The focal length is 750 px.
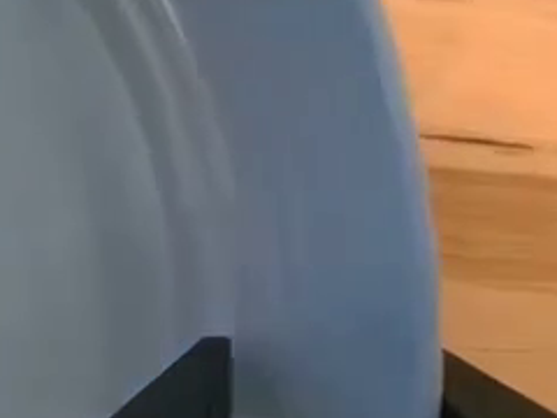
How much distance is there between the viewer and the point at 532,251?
0.393ft

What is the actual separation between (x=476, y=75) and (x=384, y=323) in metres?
0.046

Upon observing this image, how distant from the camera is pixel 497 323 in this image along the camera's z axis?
0.395 ft

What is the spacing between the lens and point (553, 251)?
12.0cm

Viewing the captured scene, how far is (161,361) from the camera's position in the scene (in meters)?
0.112

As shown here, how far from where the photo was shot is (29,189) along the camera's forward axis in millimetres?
110

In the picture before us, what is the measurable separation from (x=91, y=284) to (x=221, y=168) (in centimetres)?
2.6

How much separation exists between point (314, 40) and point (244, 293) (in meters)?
0.037

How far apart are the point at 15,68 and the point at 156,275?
0.037 metres

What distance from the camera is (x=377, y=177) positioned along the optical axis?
9.2 centimetres

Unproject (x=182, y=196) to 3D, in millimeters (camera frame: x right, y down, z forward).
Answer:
(-14, -2, 111)

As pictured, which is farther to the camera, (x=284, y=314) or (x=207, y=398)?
(x=284, y=314)

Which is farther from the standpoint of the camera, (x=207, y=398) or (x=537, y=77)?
(x=537, y=77)

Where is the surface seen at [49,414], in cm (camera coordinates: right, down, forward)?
(-3.5, 3.1, 11.2)

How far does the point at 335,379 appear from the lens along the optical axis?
0.322 feet

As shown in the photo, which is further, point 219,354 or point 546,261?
point 546,261

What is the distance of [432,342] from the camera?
88 mm

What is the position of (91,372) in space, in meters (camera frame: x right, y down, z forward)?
(-0.028, 0.025, 0.112)

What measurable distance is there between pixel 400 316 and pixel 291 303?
0.71 inches

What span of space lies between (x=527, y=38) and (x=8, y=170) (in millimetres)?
81

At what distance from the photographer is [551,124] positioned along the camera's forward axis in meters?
0.119
